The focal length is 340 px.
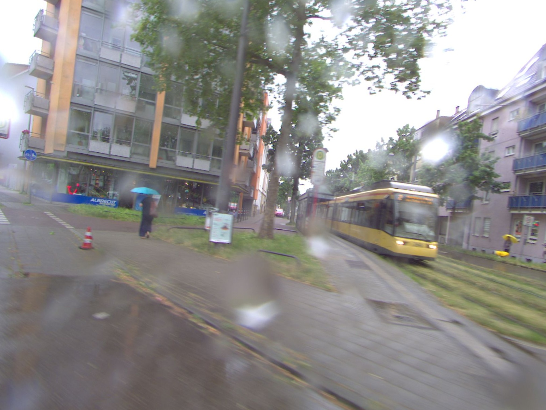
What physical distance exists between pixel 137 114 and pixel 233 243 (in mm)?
14720

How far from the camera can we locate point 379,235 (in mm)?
14166

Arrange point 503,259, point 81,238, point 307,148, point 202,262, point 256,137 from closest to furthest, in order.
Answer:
point 202,262 < point 81,238 < point 503,259 < point 307,148 < point 256,137

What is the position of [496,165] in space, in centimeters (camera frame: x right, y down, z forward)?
(1855, -312, 2694)

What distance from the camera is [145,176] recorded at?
2379 cm

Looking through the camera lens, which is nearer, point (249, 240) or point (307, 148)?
point (249, 240)

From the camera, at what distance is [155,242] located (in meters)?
11.5

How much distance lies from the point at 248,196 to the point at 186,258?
1096 inches

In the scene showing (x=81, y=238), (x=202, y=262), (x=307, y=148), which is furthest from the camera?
(x=307, y=148)

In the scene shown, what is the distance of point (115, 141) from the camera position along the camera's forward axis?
23191mm

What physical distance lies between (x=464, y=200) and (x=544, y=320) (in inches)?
922

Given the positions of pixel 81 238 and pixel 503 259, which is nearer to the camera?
pixel 81 238

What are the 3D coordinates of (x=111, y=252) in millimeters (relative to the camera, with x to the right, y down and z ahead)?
(-3906, 1113, 8415)

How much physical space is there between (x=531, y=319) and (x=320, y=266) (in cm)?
476

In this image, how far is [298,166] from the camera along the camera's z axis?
30.6 meters

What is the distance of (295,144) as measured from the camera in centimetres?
3105

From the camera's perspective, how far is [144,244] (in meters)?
10.8

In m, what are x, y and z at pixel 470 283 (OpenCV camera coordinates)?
(5.94, 2.27, 9.71)

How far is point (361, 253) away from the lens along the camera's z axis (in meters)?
12.6

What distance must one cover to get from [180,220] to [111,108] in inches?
323

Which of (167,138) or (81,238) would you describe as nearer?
(81,238)

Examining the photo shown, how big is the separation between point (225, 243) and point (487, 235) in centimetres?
2562

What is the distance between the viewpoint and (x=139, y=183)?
77.7ft
